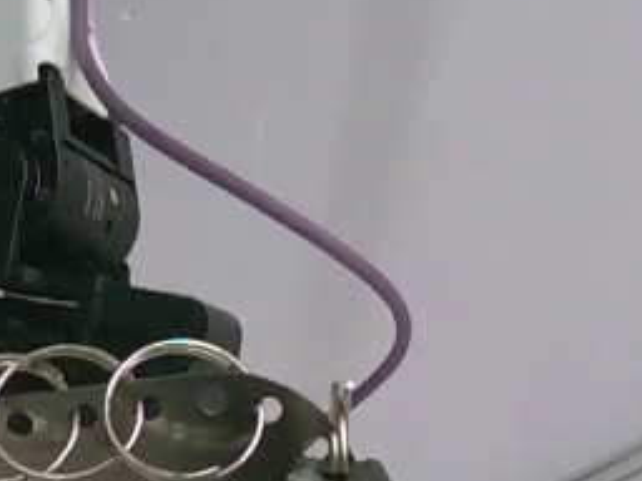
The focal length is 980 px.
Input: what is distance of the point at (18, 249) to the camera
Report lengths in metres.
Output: Around 0.384 metres
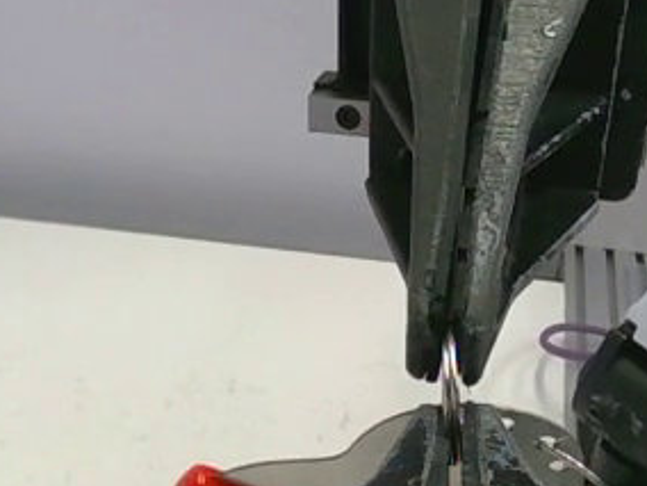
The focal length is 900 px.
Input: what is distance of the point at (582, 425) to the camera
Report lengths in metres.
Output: Around 0.583 metres
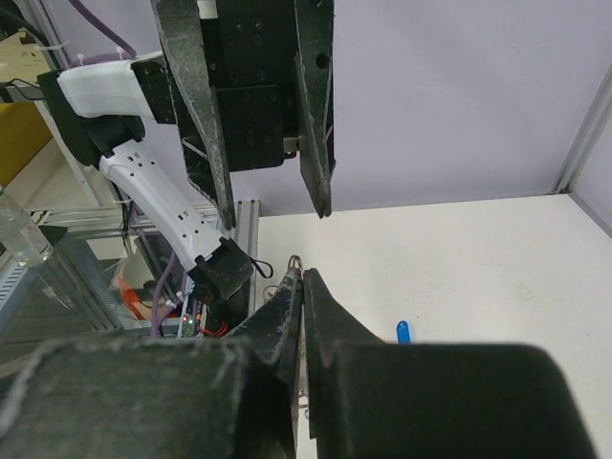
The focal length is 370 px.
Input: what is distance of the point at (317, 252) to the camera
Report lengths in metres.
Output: Around 0.732 metres
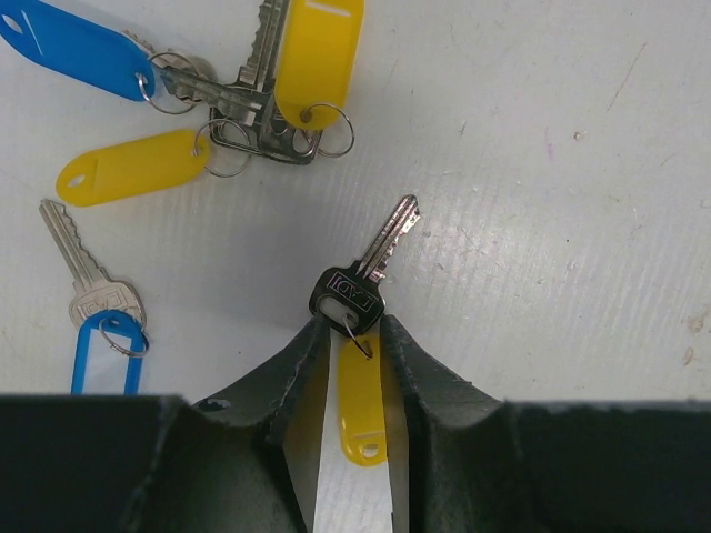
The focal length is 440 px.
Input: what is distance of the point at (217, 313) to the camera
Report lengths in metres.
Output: Around 0.151 metres
